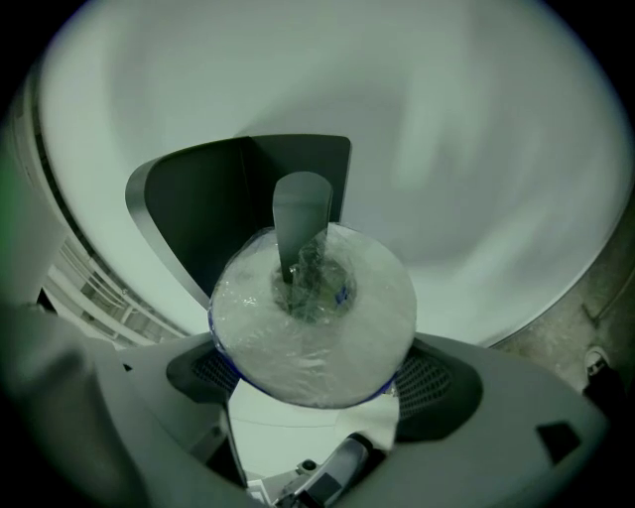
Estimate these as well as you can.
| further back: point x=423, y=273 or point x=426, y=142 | point x=423, y=273 |
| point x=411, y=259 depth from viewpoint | 149 millimeters |
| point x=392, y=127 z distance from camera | 76 millimeters |
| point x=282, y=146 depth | 96 millimeters |
